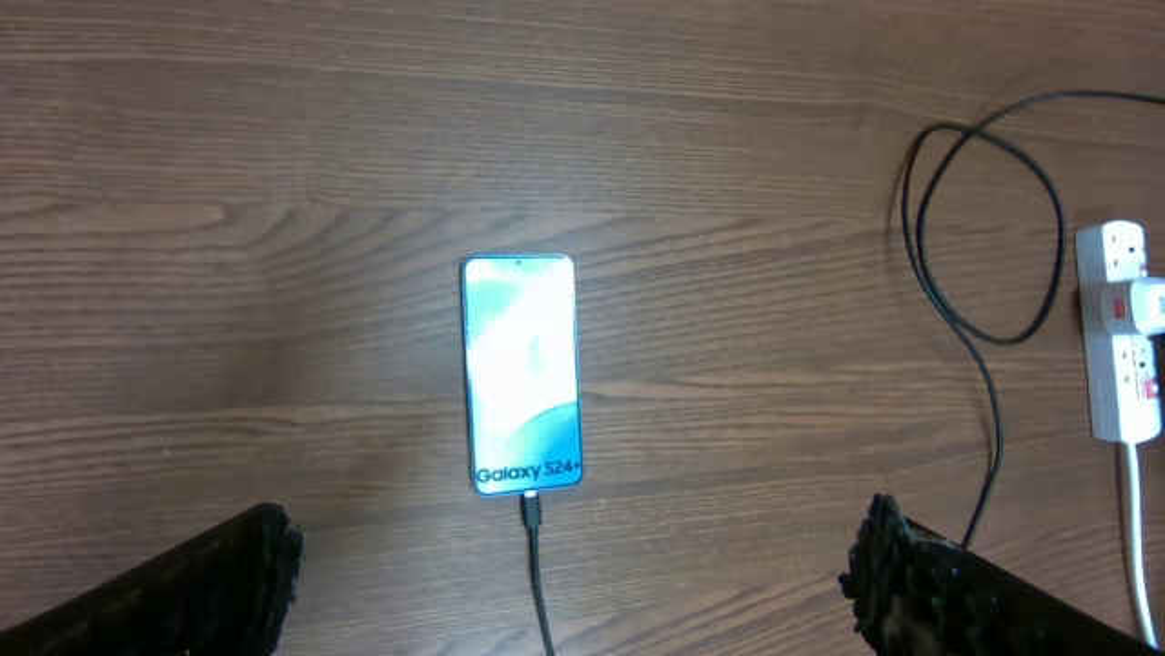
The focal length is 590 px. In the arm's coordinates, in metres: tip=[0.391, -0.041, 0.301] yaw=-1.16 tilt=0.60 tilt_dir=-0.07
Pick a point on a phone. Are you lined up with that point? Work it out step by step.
Phone: at (516, 285)
Where the gripper would land if lowered straight down: (439, 407)
Error right in the picture ≈ 0.048 m
Error up in the picture ≈ 0.082 m
Picture right, in the arm's axes = (cos(yaw), sin(yaw)) = (cos(-1.16), sin(-1.16)) = (0.399, -0.917)
Picture up, in the arm's axes = (-sin(yaw), cos(yaw)) = (0.917, 0.399)
Move = error right · picture right + error up · picture up = 0.048 · (0.399, -0.917) + 0.082 · (0.917, 0.399) = (0.094, -0.011) m
New position = tip + move = (0.391, -0.041) + (0.094, -0.011) = (0.485, -0.052) m
Distance to move = √(0.094² + (-0.011)²) = 0.095 m
Lined up (within 0.02 m)? 0.095 ≥ 0.02, so no
